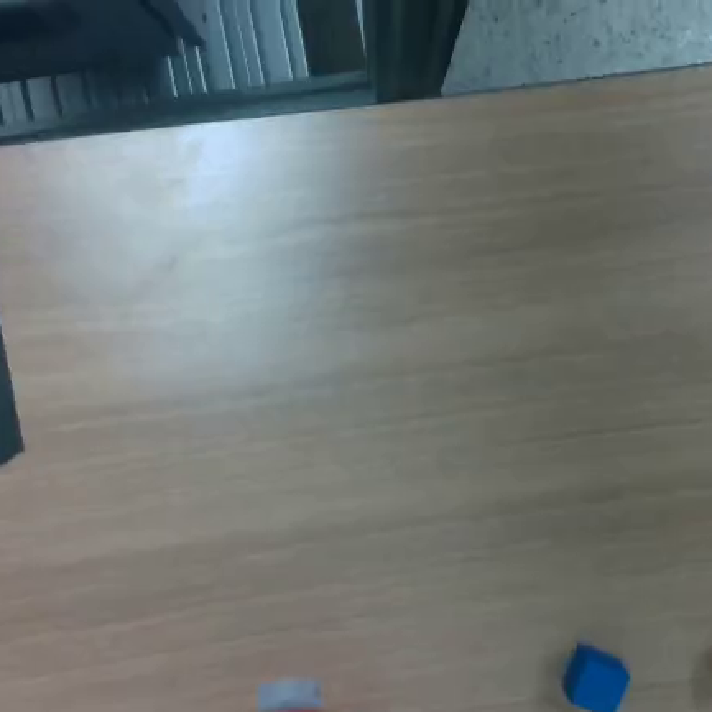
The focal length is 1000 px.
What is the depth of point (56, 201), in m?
0.499
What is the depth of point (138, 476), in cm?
51.8
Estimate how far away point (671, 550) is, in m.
0.548
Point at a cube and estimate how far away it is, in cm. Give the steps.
Location: (597, 678)
Edge pixels: (567, 669), (623, 693)
Size in pixels = sqrt((623 - 567)^2 + (693 - 669)^2) = 61 px
Actual size: about 3.1 cm
Depth = focal length * actual size / size in pixels = 1000 * 3.1 / 61 = 50.8 cm
